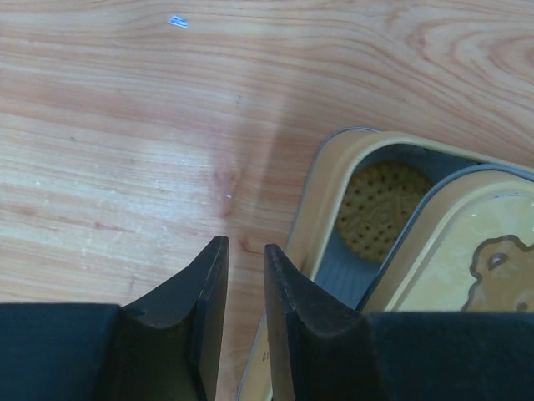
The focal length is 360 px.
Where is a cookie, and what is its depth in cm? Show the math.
Location: (389, 187)
Endpoints: (348, 247), (403, 164)
Apparent span = sqrt((403 - 348)^2 + (247 - 164)^2) = 100 px
True span ≈ 4.6 cm
Depth = focal length * true span / apparent span = 360 * 4.6 / 100 = 16.6 cm
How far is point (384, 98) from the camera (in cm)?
17.0
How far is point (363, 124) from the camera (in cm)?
17.3
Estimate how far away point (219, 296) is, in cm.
10.9
